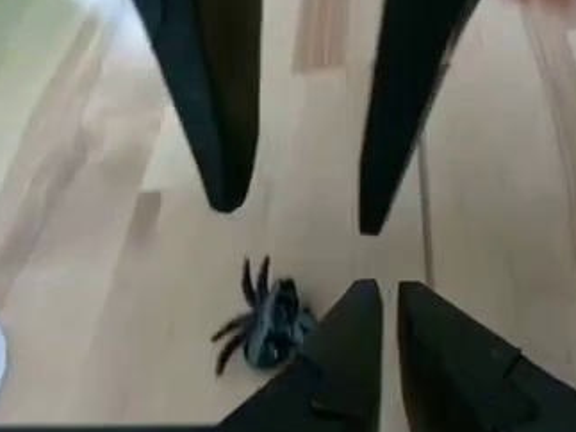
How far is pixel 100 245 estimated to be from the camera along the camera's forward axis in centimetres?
17.2

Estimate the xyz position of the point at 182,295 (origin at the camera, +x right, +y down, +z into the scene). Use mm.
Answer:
(-27, 20, 152)

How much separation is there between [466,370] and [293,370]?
0.02 m

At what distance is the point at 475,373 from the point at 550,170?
88mm

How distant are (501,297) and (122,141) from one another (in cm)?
13.3

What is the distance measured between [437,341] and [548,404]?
0.064 feet

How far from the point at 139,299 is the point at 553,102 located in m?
0.12

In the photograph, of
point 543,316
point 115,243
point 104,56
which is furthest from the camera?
point 104,56

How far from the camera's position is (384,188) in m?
0.11

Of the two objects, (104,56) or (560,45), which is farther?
(104,56)

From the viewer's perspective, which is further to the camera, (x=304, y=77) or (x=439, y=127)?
(x=304, y=77)

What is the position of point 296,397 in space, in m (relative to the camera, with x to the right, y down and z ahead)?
(0.001, 0.020, 0.064)

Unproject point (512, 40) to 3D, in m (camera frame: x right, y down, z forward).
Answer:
(0.069, -0.054, 0.170)

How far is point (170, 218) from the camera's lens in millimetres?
170

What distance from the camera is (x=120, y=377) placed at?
144 millimetres

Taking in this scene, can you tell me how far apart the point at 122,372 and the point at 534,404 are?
0.356 feet

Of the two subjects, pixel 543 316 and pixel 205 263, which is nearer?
pixel 543 316

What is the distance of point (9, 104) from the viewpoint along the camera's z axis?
23.3cm

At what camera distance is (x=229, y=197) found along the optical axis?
0.12 m

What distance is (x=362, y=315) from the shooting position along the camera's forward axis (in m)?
0.09

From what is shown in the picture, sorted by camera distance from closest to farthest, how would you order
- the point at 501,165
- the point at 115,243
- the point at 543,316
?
the point at 543,316 → the point at 501,165 → the point at 115,243

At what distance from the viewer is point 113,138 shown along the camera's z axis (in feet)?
0.66

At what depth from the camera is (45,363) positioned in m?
0.15
